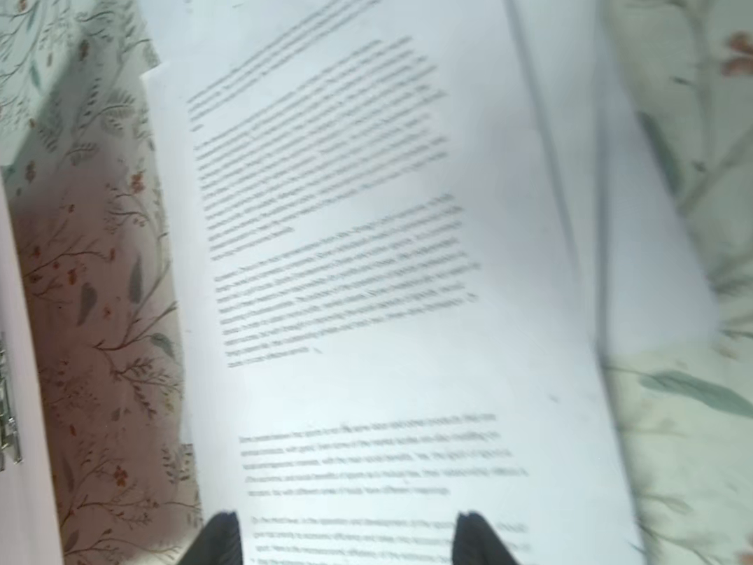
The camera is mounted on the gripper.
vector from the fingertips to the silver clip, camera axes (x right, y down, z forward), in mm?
-270, 70, 278
